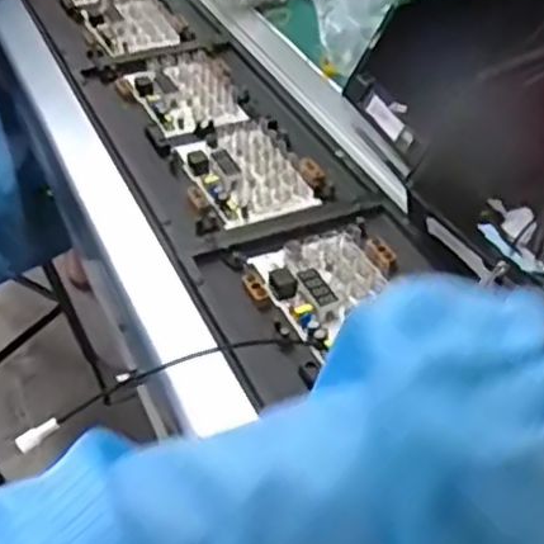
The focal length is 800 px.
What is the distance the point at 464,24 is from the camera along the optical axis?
0.756 meters

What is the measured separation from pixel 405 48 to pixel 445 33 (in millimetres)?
40

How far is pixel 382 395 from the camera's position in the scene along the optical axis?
0.750ft

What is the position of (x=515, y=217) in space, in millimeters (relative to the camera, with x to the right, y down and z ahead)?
(201, -45, 670)

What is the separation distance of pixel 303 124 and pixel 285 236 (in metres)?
0.180

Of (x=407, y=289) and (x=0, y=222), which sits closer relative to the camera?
(x=407, y=289)

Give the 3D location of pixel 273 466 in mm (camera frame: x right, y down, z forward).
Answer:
(0, 60, 245)

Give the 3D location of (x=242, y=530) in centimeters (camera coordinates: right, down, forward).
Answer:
(-0.9, 7.9, 24.4)

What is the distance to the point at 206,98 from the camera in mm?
844

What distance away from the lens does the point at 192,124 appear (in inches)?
31.82

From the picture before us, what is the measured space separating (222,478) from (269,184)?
495 millimetres

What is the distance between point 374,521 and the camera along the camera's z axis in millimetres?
234

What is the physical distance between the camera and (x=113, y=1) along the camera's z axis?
1.036 meters

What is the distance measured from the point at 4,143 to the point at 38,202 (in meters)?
0.113

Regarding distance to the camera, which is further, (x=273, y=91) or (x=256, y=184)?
(x=273, y=91)

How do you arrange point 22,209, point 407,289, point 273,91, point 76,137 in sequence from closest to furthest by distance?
1. point 407,289
2. point 273,91
3. point 22,209
4. point 76,137

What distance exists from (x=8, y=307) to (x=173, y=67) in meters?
0.955

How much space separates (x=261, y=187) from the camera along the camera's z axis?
2.370ft

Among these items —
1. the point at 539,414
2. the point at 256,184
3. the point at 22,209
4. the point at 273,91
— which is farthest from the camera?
the point at 22,209

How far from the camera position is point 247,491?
0.800 ft

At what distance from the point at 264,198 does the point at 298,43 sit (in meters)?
0.316

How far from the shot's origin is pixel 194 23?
972mm

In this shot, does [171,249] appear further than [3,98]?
No
